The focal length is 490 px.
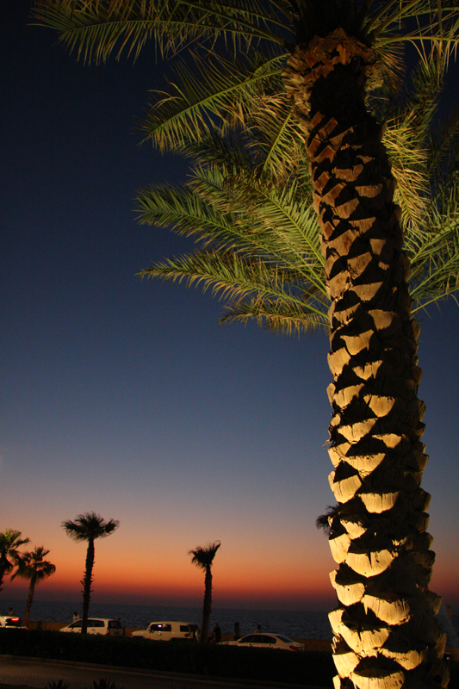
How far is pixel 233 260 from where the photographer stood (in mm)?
9148

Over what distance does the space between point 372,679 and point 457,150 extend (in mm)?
8032

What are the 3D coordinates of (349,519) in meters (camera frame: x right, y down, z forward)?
(0.79, 1.16, 3.25)

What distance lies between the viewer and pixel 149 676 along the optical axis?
15.2 meters

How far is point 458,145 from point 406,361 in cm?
621

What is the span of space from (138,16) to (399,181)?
425cm

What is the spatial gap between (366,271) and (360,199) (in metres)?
0.67

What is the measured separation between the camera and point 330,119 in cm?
441

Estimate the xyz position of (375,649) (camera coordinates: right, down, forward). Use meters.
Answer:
(0.87, 1.82, 2.92)

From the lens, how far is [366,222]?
12.8 ft

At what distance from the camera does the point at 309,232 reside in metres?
8.16

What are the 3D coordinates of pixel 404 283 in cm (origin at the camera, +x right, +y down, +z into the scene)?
(138, -48, 387)

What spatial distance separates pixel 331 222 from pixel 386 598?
9.31 feet

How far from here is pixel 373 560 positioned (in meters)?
3.07

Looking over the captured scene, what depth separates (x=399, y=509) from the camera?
10.5ft

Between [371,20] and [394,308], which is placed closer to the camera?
[394,308]

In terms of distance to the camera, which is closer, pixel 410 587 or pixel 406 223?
pixel 410 587

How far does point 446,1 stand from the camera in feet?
21.8

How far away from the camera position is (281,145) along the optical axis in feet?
25.4

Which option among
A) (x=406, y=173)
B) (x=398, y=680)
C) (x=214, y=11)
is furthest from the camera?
(x=406, y=173)

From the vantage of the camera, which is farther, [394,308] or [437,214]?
[437,214]

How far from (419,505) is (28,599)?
4113 centimetres

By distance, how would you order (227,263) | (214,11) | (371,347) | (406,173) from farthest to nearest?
(227,263), (406,173), (214,11), (371,347)
